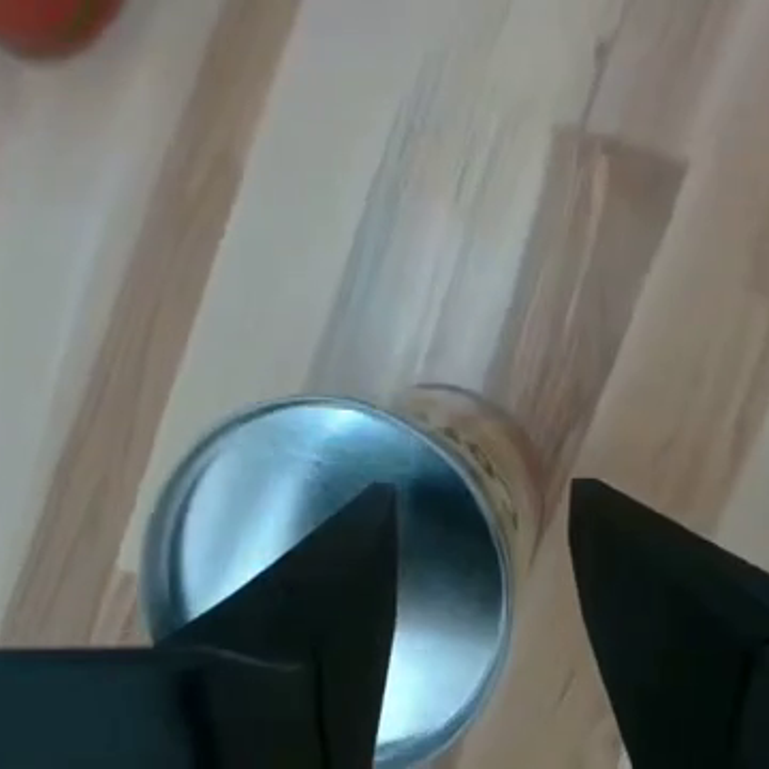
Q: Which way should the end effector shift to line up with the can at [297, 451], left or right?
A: left
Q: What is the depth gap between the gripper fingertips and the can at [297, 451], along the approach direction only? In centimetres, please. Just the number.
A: 1.3
